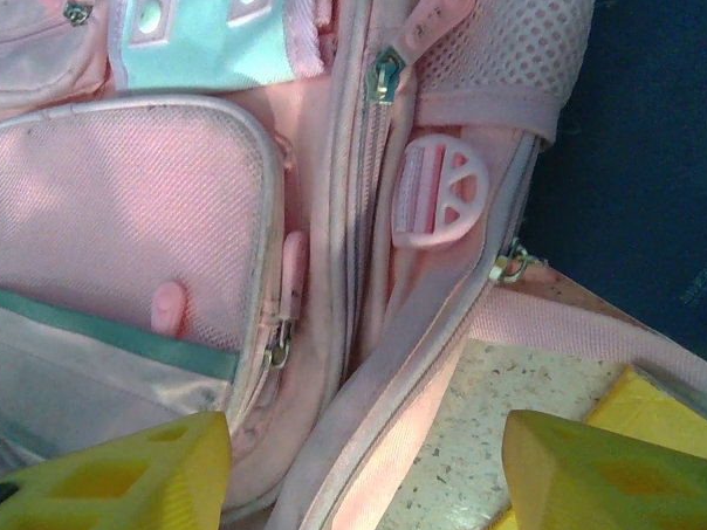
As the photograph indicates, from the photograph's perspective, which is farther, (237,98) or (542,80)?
(237,98)

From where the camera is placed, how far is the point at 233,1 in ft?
0.528

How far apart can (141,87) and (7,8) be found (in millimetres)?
123

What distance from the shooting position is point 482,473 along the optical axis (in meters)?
0.167

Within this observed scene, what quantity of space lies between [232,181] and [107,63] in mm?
100

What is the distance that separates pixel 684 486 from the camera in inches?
2.42

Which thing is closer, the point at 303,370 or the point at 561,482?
the point at 561,482

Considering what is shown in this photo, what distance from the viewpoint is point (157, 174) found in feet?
0.581

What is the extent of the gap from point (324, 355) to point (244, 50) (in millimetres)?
109

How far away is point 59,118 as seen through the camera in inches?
8.33

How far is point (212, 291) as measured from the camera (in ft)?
0.531

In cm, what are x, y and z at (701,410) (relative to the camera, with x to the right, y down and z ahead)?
(10.5, 4.4, 13.5)

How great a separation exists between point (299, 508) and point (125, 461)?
7.6 cm

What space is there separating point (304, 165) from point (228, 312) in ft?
0.186

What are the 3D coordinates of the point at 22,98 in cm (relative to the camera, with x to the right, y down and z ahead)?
(-16.7, -8.4, 23.1)

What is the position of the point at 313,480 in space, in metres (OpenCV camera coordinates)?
(-0.012, 0.062, 0.131)

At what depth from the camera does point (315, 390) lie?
15.6 cm

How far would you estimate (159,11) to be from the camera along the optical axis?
7.10 inches

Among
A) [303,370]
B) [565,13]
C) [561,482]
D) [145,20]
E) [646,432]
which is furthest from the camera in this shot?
[145,20]

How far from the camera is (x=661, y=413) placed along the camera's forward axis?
12.9 cm

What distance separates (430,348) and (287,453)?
0.075 metres

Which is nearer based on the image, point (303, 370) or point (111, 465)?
point (111, 465)

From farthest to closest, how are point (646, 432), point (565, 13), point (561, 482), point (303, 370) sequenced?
point (303, 370)
point (646, 432)
point (565, 13)
point (561, 482)
